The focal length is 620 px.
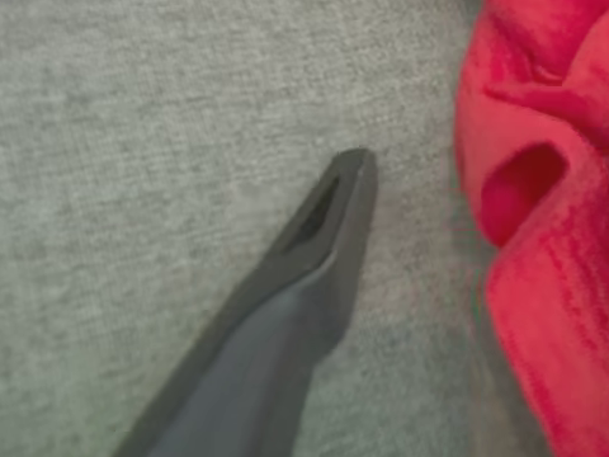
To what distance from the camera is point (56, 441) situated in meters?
0.090

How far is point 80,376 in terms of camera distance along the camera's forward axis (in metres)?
0.091

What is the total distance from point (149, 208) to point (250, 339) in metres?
0.029

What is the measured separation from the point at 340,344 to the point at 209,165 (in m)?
0.032

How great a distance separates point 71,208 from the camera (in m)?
0.095

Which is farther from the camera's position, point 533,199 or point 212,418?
point 533,199

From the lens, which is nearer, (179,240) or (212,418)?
(212,418)

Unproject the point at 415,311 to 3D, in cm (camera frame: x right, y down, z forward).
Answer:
(1.6, 1.2, 9.4)

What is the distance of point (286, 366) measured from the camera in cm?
7.6

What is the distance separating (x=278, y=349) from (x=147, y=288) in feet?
0.084

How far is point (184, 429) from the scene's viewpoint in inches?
2.72

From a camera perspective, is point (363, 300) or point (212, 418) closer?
point (212, 418)

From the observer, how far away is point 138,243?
94mm

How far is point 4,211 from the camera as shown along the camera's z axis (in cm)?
9.4

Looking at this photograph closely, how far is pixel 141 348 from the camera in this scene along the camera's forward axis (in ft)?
0.302

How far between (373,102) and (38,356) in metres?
0.056

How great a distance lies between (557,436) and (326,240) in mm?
44

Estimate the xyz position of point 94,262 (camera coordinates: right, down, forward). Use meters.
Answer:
(-0.027, 0.004, 0.093)

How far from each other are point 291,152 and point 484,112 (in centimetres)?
3.0

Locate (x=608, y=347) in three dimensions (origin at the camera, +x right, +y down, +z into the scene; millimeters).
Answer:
(45, 19, 89)

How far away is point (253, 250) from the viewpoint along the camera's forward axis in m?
0.094
